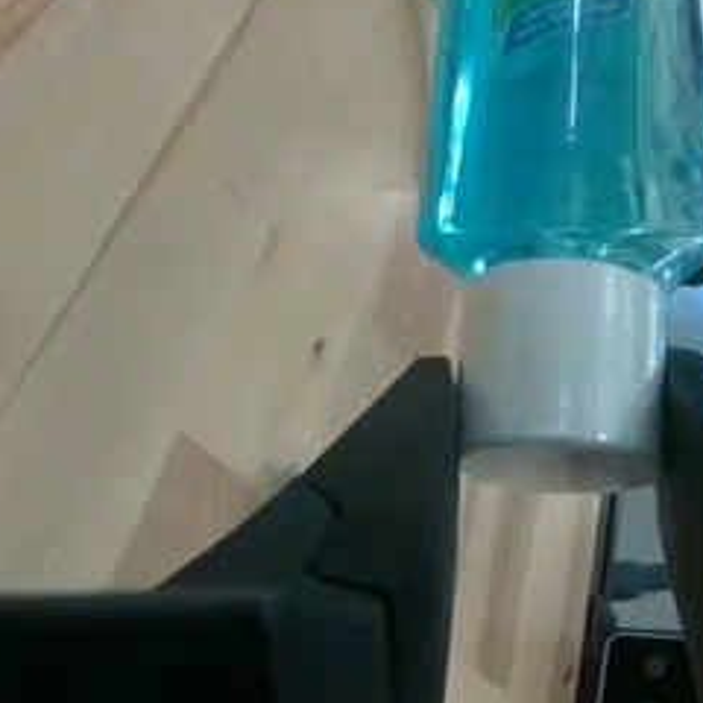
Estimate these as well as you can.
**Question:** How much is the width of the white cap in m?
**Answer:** Around 0.021 m

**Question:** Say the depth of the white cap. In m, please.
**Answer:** Around 0.097 m

